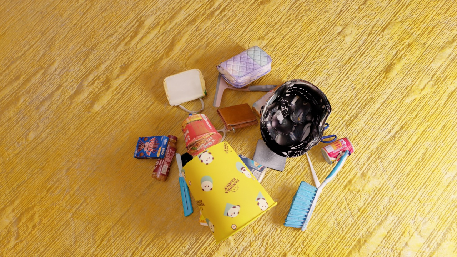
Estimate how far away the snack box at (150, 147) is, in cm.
125.6
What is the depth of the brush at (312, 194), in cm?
109.3
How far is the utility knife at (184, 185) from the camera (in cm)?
121.1
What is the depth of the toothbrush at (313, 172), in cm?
115.5
